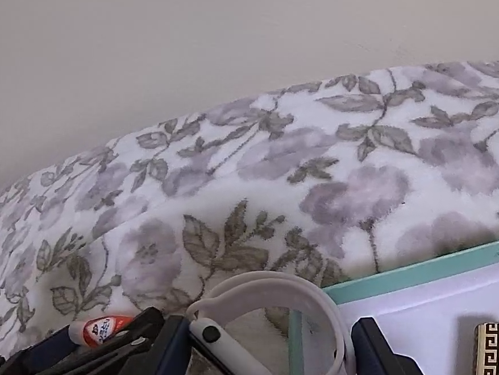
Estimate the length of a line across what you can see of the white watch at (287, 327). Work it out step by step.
Actual size ~ 4.5 cm
Edges: (222, 373), (330, 299)
Apparent size = sqrt((330 - 222)**2 + (373 - 299)**2) = 131 px
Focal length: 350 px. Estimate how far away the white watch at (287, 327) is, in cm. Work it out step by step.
Distance = focal length * actual size / apparent size = 350 * 4.5 / 131 = 12.0 cm
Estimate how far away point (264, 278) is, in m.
0.13
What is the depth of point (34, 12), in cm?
28.5
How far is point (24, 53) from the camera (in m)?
0.33
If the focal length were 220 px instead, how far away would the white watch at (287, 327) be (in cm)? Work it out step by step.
Distance = focal length * actual size / apparent size = 220 * 4.5 / 131 = 7.6 cm
